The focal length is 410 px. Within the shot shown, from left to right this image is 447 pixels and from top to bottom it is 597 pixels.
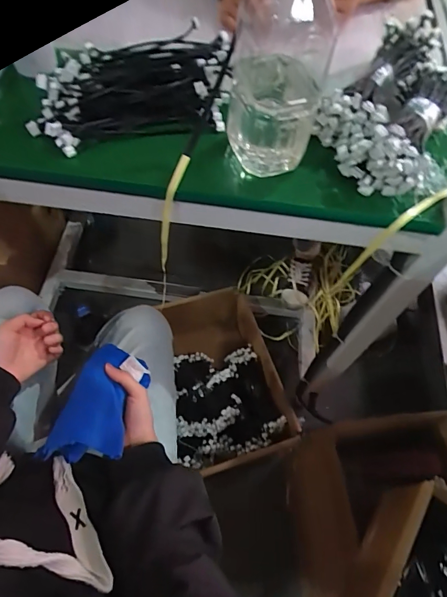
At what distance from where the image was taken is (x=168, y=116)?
19.99 inches

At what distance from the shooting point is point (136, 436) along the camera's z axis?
48.5cm

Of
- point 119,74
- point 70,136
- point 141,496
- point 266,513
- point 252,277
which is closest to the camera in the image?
point 141,496

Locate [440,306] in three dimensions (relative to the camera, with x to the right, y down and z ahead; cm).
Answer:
(59.5, 2.2, 111.3)

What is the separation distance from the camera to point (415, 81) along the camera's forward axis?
0.534 metres

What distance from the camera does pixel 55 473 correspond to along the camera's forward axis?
0.458 meters

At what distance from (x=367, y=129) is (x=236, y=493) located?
0.920 meters

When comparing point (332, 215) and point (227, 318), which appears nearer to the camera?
point (332, 215)

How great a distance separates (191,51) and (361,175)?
28.0 cm

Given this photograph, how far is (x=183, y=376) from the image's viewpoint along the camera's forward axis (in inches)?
41.06

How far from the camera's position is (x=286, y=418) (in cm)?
98.2

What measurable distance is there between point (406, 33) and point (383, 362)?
939 millimetres

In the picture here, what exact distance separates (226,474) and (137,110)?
90.9cm

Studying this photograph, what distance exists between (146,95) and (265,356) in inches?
27.67

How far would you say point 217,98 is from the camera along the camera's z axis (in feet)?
1.664

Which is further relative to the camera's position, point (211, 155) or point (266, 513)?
point (266, 513)

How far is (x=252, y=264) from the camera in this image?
1346mm

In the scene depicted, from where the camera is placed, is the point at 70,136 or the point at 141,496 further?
the point at 70,136

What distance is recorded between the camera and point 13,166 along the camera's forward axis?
0.460 meters

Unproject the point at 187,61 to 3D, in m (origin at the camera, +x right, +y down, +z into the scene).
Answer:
(-0.046, -0.306, 0.526)

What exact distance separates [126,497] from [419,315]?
1.231m

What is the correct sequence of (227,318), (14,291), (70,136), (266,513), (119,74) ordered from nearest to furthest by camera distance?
(70,136)
(119,74)
(14,291)
(266,513)
(227,318)

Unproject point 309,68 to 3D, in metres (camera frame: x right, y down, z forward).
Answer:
(0.084, -0.226, 0.399)
